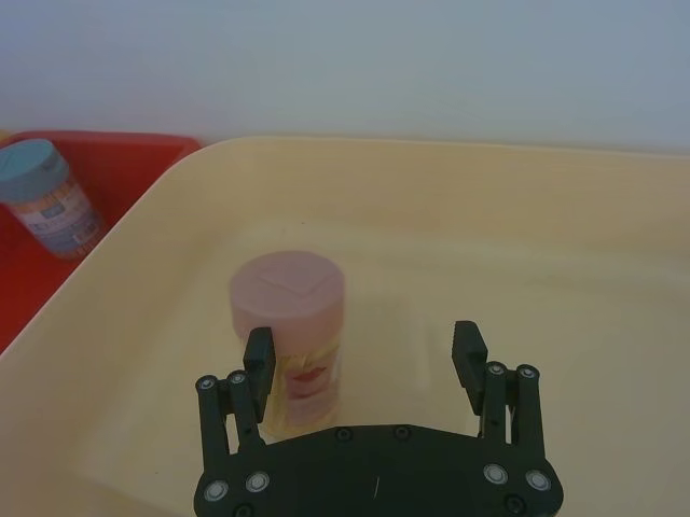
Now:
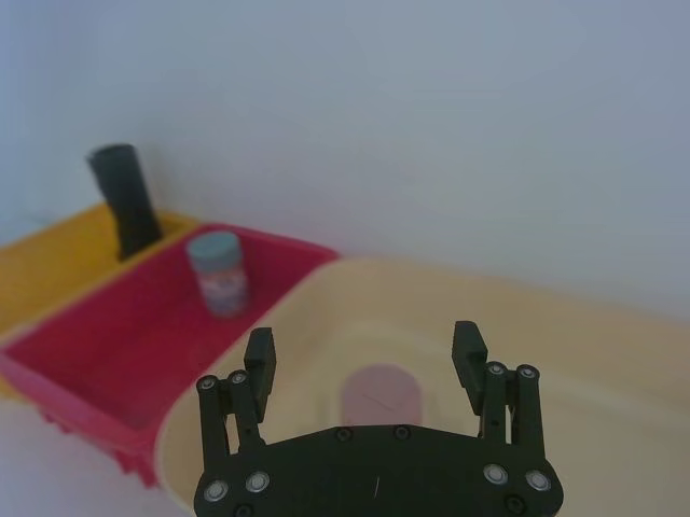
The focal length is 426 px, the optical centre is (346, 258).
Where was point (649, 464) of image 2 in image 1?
[606, 323]
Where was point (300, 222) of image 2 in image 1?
[140, 107]
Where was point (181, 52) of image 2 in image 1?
out of view
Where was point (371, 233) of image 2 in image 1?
[236, 103]
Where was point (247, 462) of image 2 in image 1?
on the gripper
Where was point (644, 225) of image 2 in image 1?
[592, 17]
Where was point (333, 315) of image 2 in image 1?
[212, 223]
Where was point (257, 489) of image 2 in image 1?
on the gripper
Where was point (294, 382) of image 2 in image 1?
[175, 320]
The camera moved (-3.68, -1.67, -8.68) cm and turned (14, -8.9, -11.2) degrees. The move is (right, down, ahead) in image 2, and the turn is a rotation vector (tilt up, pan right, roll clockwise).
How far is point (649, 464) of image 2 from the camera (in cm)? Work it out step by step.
Match in image 1: (606, 323)
Lens distortion: small
Without the rotation = (606, 323) rotated by (-14, 8.9, 11.2) degrees = (705, 521)
Shift in y = 521 - 464 = 57 px
Pixels from centre = 521 - 258 = 263 px
Depth = (focal length · move down - pixels from centre · move ahead) / shift = (426 · (-1.67) - 263 · (-8.68)) / 57 = (-711.42 - (-2282.84)) / 57 = 1571.42 / 57 = 27.6 cm
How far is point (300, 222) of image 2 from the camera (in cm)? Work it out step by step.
Match in image 1: (140, 107)
Lens distortion: small
Without the rotation = (140, 107) rotated by (-14, 8.9, 11.2) degrees = (245, 195)
Shift in x = 245 - 300 = -55 px
Pixels from centre = 245 - 346 = -101 px
Depth = (focal length · move right - pixels from centre · move ahead) / shift = (426 · (-3.68) - (-101) · (-8.68)) / (-55) = (-1567.68 - 876.68) / (-55) = -2444.36 / (-55) = 44.4 cm
